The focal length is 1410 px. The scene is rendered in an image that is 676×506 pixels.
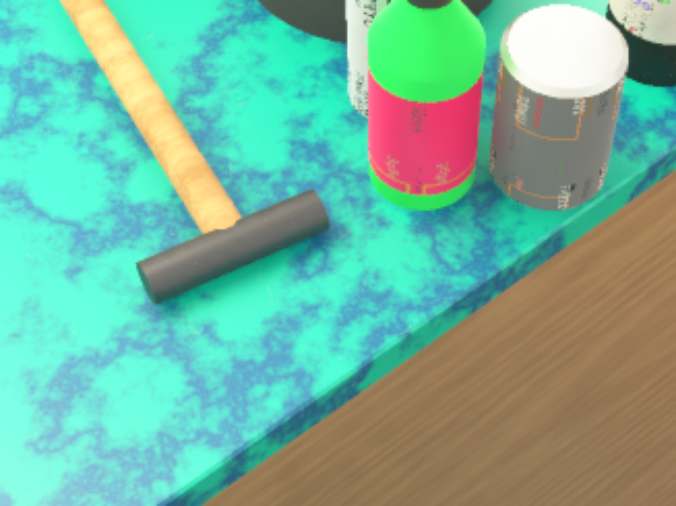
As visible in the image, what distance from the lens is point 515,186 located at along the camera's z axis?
2.779 feet

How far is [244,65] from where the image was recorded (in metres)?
0.935

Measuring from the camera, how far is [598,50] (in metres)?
0.786

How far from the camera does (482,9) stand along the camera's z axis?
0.959 meters

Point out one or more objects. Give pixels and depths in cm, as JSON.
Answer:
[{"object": "can", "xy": [557, 106], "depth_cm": 77.6}, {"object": "hammer", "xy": [178, 157], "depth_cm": 85.6}]

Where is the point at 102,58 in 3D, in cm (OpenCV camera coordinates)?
(-14.8, -12.3, 91.2)

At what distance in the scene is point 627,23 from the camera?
889 mm

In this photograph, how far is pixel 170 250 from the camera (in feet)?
2.676

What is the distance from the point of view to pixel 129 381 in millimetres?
795

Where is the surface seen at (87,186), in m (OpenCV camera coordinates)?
(-0.150, -0.040, 0.877)

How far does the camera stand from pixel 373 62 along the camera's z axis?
78.4 cm
